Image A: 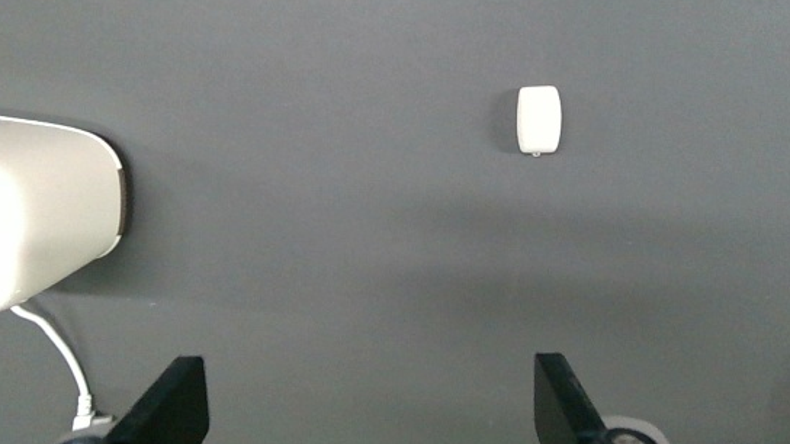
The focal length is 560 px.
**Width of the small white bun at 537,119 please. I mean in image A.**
Around 4.1 cm

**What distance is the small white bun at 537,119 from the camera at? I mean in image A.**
Around 51.4 cm

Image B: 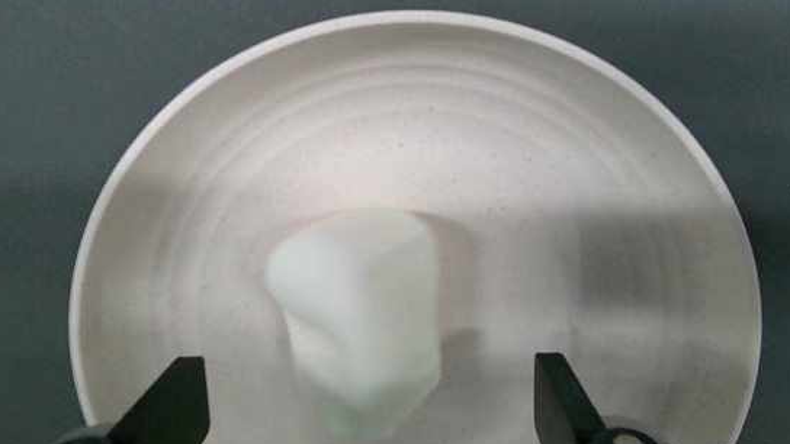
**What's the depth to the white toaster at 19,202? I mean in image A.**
Around 41.6 cm

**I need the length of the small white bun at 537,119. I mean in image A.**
Around 6.4 cm

